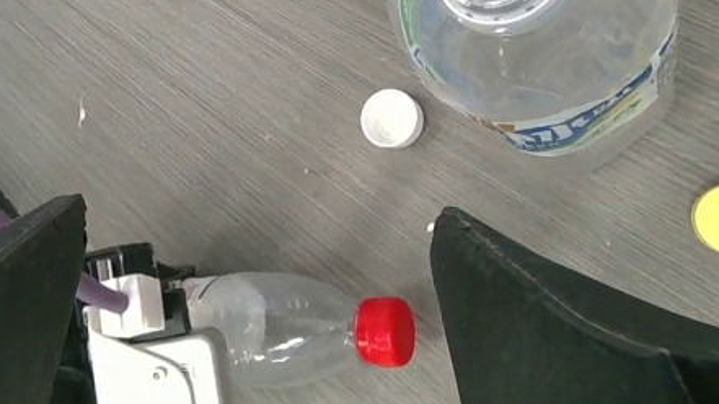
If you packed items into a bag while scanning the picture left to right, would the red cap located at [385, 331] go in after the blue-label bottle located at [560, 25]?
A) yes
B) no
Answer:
B
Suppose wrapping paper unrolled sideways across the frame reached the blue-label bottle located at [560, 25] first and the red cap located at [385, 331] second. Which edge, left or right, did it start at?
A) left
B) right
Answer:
B
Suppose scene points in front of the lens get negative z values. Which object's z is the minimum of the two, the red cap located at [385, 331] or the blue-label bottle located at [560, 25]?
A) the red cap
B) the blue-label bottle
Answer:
A
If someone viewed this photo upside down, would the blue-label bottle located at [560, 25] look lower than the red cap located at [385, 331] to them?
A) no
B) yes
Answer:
B
